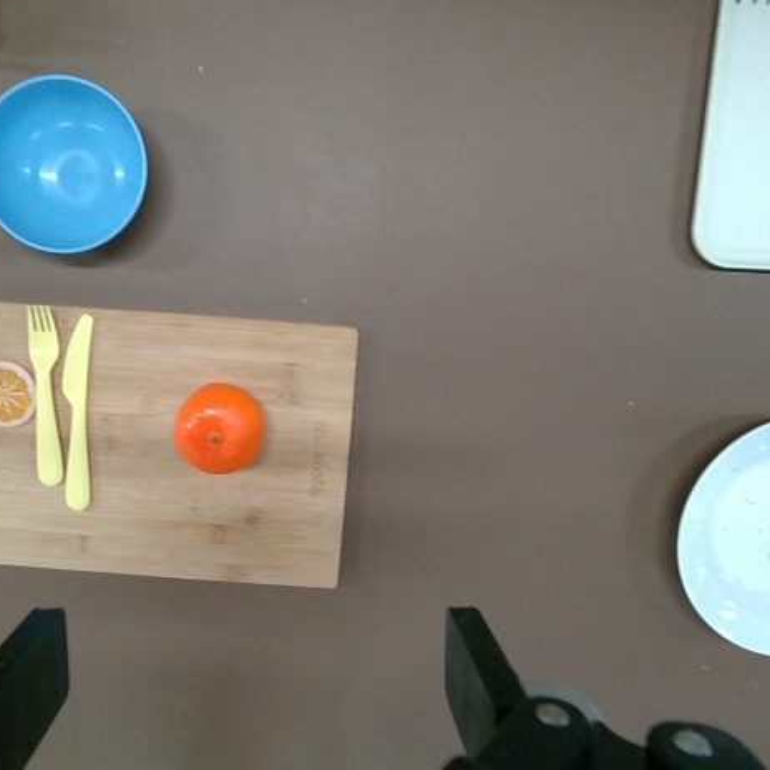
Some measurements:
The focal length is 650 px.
Trimming one side off the image so that the white plate @ x=769, y=540 stays in, which side goes, the right or left? left
To get the white plate @ x=769, y=540 out of the picture by the longest sideways route, do I slide it left or right? left
To centre the orange @ x=218, y=427 in the photo, should the orange @ x=218, y=427 be slid right or left, as seen from the camera? right
